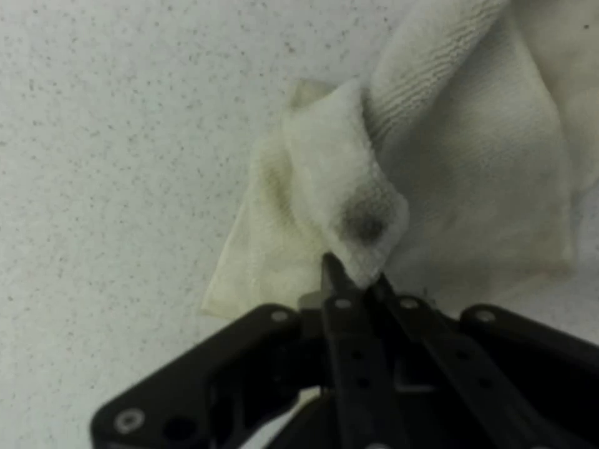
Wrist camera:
Question: What's the z-distance of the dark stain at (365,225) from the camera? Use a full sentence.
Answer: From the lens, the dark stain at (365,225) is about 163 mm away.

Question: As seen in the photo, which lies farther from the camera: the point at (74,40) or the point at (472,265)? Use a full sentence.
Answer: Comparing the point at (74,40) with the point at (472,265), the object at greater depth is the point at (472,265).

Question: how far away is the point at (488,229) from the camera in this shot
Use a full sentence.
Answer: The estimated depth of the point at (488,229) from the camera is 210 mm.

Question: Find the distance between the point at (488,229) and the dark stain at (365,225). Use a full sentence.
Answer: The direct distance between the point at (488,229) and the dark stain at (365,225) works out to 76 mm.

